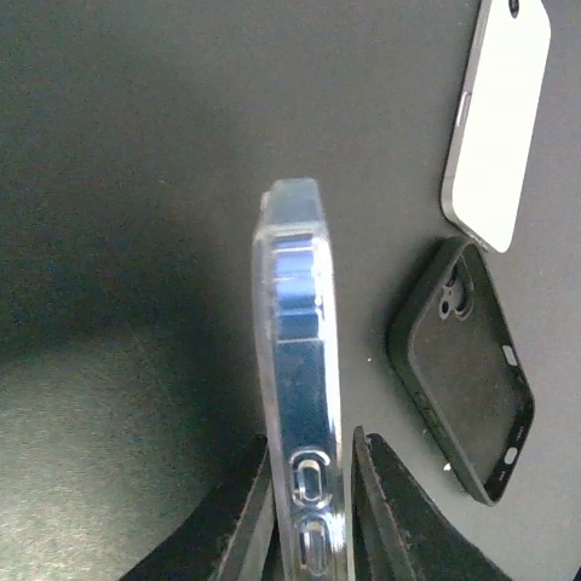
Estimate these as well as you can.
Input: The phone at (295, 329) is the target. Which way does the case at (452, 347) have to move in the image to reach it, right or left?
Output: left
Input: gripper goes 0.061 m forward, fingertips past the case at (452, 347)?
Output: no
Input: Retreating from the phone: gripper down or up in the image?
Output: down
Input: Camera-relative depth: does the case at (452, 347) move closer or farther to get to the phone?
Output: closer
